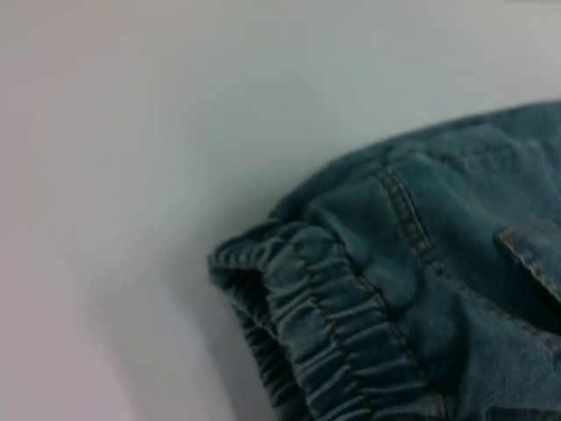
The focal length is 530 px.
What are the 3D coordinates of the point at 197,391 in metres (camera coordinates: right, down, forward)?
(-0.031, 0.071, 0.215)

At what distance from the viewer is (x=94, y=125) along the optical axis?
27.1 centimetres

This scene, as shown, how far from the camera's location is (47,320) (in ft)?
0.69

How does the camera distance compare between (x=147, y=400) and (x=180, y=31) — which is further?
(x=180, y=31)

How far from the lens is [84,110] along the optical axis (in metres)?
0.28

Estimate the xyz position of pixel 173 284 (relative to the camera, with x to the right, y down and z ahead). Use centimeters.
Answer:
(-4.4, 3.2, 23.6)

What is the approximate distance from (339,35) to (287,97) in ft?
0.29

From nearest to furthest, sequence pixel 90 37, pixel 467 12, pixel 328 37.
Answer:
pixel 90 37
pixel 328 37
pixel 467 12

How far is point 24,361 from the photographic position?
0.659 feet

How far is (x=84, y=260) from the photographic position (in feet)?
0.75

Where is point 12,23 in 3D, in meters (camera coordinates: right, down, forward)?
(-0.143, -0.104, 0.294)

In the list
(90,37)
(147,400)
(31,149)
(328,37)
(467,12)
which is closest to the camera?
(147,400)

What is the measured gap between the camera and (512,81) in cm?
42.1

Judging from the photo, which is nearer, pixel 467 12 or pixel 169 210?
pixel 169 210

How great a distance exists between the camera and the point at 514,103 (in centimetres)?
40.4

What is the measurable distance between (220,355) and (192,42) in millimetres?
198

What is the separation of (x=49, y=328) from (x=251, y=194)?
11.4 cm

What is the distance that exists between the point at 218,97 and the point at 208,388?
16.6cm

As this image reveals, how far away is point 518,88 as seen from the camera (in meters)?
0.42

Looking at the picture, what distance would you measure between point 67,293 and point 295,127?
0.16 metres

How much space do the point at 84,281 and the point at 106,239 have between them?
0.02 metres

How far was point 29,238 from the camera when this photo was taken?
227mm
